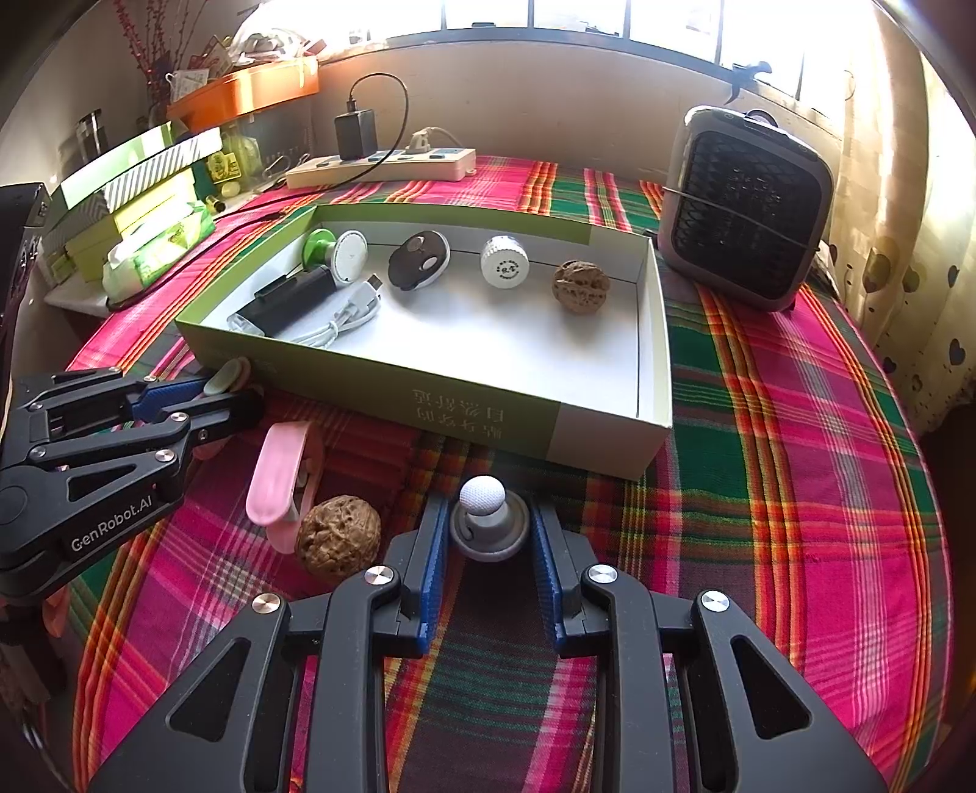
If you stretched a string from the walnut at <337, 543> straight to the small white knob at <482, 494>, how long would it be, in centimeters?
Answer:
About 4.5 cm.
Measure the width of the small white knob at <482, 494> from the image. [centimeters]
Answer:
Something like 1.3 cm.
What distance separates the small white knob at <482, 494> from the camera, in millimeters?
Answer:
The depth is 100 mm.
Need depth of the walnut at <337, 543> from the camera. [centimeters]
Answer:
9.7 cm.
